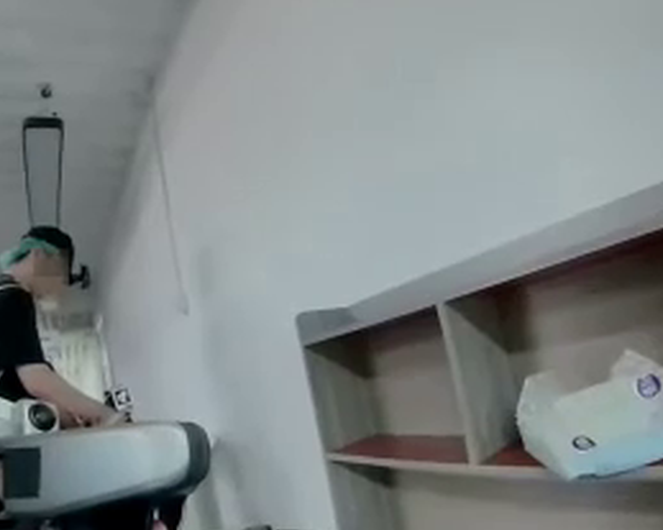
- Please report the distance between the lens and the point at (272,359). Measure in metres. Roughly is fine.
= 1.05
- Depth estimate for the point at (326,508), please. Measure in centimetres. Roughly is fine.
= 86
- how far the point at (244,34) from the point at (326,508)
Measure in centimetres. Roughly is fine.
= 139
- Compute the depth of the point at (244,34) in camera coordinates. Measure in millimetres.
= 1139
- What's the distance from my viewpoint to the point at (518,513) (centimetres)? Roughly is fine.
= 50
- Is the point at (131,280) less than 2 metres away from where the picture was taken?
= no
